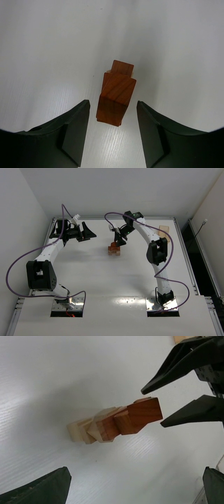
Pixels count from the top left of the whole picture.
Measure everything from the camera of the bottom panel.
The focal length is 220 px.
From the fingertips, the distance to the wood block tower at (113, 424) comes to 16.9 cm.
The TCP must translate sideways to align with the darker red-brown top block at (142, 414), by 0.4 cm to the right.
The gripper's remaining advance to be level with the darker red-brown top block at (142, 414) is 13.7 cm.
